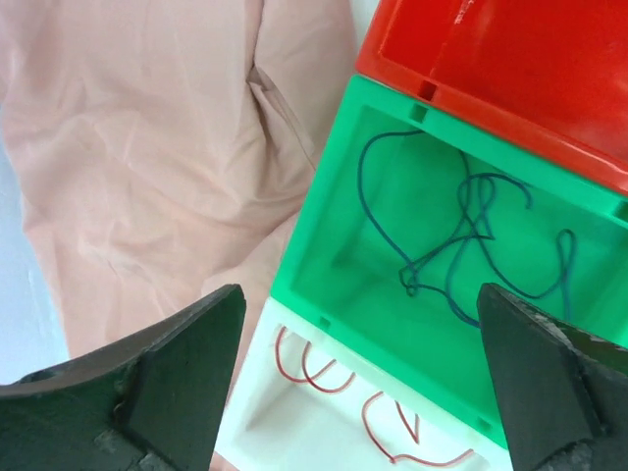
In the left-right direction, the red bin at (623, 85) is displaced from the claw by 13.2 cm to the right.
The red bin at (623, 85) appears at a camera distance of 21.1 cm.
